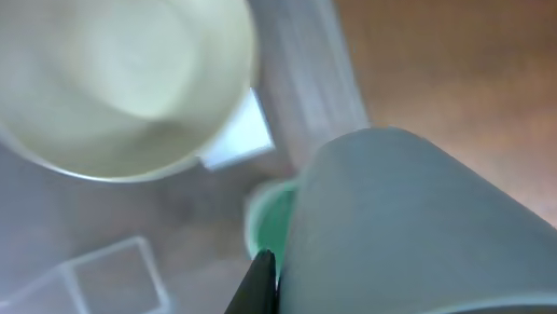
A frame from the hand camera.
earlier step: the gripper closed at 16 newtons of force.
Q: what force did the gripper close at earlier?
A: it closed at 16 newtons.
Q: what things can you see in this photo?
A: there's a cream bowl, a big rounded grey-blue object, a mint green round thing behind it and a small white piece.
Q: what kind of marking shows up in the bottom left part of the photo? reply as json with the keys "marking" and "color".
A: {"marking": "boxy outline lines", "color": "white"}
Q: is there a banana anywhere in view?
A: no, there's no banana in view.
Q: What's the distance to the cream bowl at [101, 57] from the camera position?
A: 29.8 centimeters
